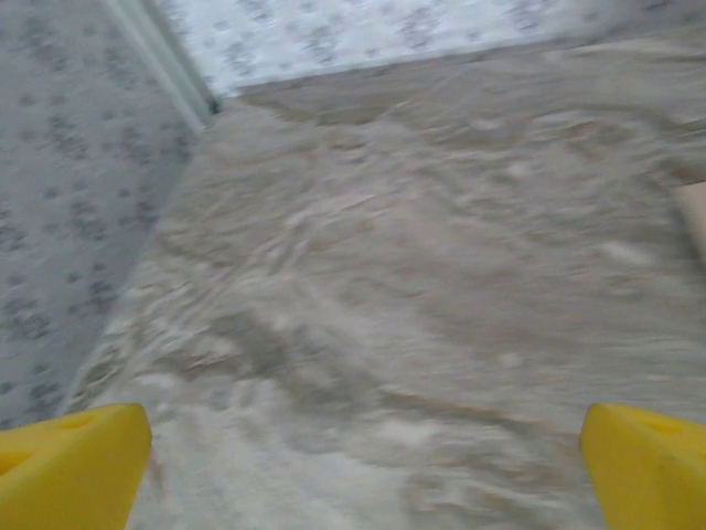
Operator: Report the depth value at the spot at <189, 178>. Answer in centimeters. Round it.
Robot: 50
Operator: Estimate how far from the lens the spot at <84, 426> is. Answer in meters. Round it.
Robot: 0.08
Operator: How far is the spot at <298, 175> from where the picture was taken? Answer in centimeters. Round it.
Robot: 45
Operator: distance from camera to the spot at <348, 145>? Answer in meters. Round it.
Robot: 0.45
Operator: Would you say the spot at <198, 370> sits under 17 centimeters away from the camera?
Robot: nope
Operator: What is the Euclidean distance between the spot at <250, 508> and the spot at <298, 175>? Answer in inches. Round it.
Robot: 12
